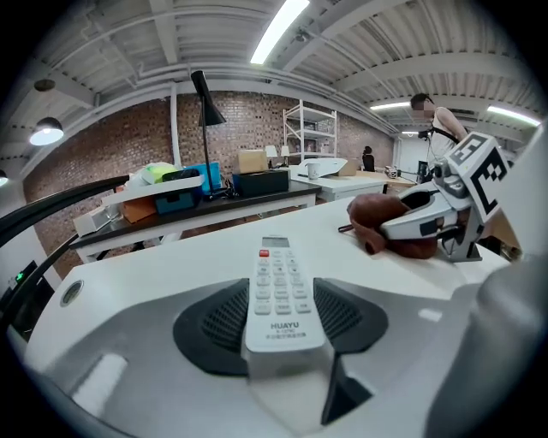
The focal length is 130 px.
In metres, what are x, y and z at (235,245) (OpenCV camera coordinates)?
(-0.064, 0.044, 0.189)

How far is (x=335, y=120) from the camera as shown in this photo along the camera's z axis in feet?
7.749

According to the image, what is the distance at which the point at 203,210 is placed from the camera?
39.7cm

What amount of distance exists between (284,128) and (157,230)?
2.916 m

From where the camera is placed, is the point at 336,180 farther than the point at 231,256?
Yes

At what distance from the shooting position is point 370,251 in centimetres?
15.3

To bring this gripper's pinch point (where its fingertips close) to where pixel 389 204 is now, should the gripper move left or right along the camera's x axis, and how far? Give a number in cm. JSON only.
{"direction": "right", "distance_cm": 14.5}

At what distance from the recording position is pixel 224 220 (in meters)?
0.458

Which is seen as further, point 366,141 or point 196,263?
point 366,141

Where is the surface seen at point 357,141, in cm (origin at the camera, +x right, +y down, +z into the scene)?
(274.8, -259.6, 373.2)

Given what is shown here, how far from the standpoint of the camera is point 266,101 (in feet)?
7.160

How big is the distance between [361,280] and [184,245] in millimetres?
254

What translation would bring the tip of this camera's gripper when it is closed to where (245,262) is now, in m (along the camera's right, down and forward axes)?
(-0.049, 0.004, 0.045)

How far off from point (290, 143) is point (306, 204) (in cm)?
265.3

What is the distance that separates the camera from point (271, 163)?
2.003 meters

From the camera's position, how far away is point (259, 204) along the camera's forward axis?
485 mm

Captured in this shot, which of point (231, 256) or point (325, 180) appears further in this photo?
point (325, 180)

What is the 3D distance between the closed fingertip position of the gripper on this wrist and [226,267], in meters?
0.080

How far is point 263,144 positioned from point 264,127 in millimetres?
364

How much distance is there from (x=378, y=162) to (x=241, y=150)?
5721mm

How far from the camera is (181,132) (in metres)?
1.760

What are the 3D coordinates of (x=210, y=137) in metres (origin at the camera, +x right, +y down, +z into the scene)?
(-1.253, -1.462, 2.025)

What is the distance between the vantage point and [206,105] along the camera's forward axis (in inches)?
15.86

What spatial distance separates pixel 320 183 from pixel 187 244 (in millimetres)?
623

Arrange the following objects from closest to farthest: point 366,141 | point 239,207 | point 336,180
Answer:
point 239,207 < point 336,180 < point 366,141

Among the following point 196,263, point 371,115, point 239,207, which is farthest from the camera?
point 371,115

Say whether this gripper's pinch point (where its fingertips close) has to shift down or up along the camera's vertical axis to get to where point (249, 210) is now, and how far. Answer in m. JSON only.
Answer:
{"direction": "up", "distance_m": 0.077}
